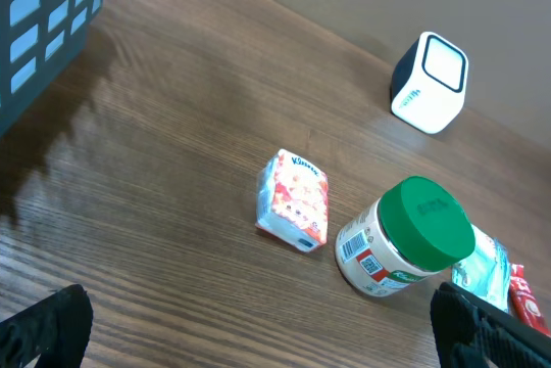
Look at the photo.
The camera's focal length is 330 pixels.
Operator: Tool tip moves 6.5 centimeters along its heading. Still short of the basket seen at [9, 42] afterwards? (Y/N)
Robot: Y
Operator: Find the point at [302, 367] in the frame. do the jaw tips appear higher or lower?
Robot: higher
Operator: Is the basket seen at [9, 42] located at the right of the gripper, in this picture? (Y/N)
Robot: N
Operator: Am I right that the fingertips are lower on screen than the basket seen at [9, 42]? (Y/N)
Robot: Y
